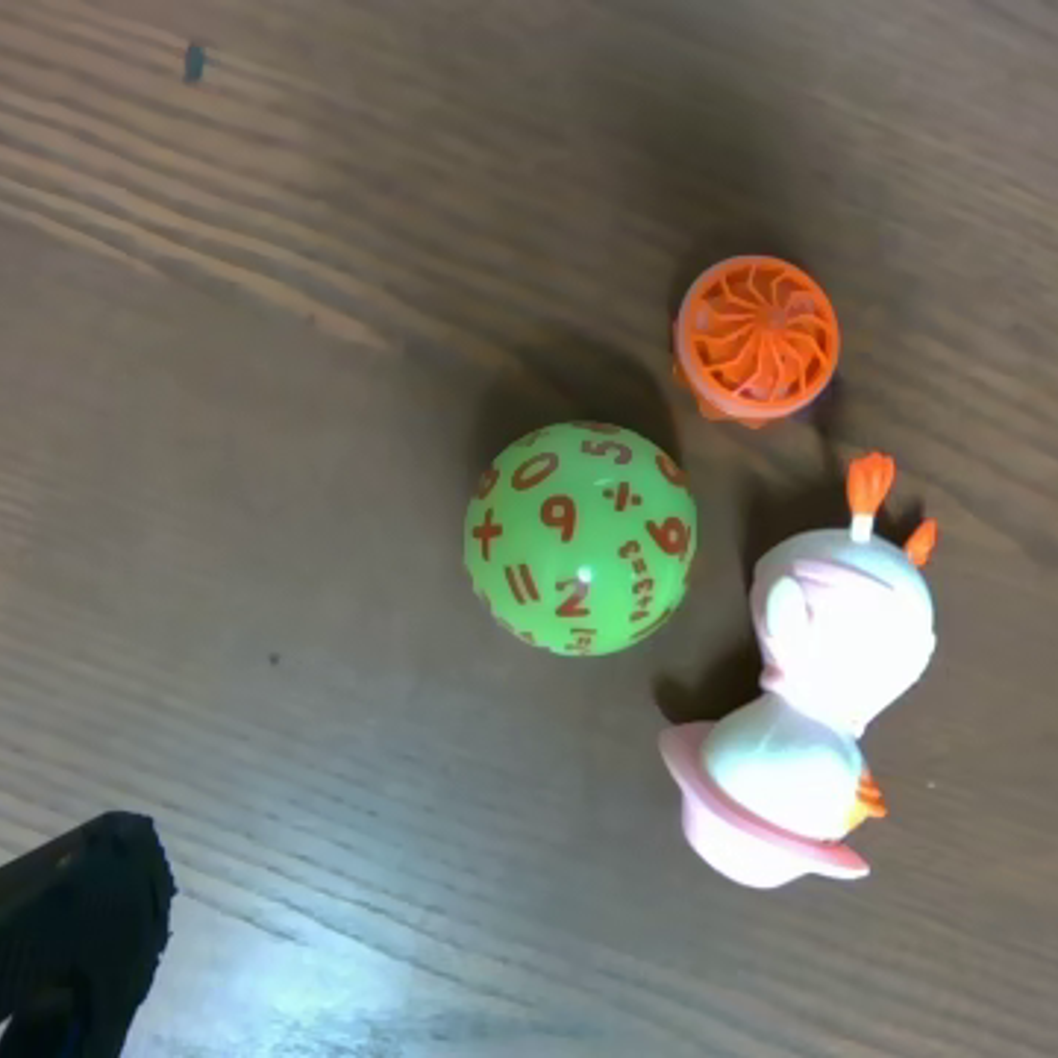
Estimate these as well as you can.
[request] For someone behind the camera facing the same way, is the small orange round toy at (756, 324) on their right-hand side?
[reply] yes
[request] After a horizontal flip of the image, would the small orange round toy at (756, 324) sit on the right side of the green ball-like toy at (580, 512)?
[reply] no
